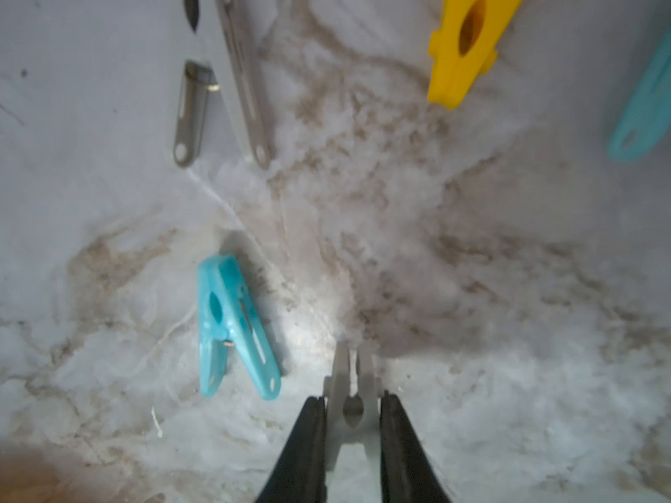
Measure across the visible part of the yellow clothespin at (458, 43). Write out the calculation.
Actual size ≈ 1.7 cm
Endpoints: (433, 32), (495, 59)
Size in the image = sqrt((495 - 433)^2 + (59 - 32)^2) = 68 px
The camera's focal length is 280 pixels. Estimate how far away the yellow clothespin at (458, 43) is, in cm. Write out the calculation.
Depth = focal length * actual size / size in the image = 280 * 1.7 / 68 = 7.0 cm
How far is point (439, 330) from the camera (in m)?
0.10
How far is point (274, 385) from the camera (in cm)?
11.3
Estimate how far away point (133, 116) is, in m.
0.10
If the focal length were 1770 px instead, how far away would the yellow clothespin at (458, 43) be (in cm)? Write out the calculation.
Depth = focal length * actual size / size in the image = 1770 * 1.7 / 68 = 44.2 cm
